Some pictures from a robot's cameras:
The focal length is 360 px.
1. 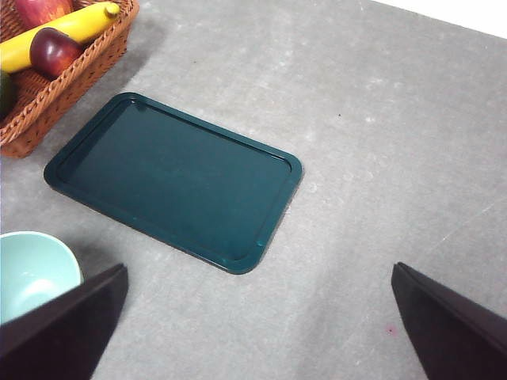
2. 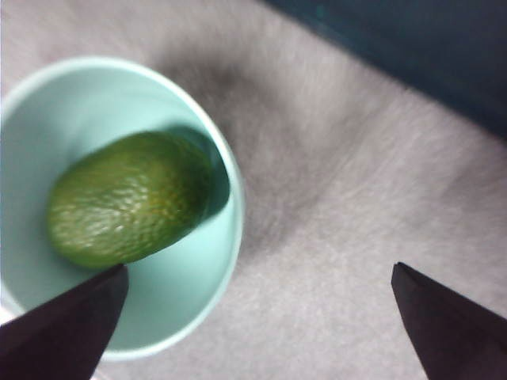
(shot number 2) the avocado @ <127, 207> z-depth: 138 mm.
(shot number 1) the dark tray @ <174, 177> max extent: 273 mm.
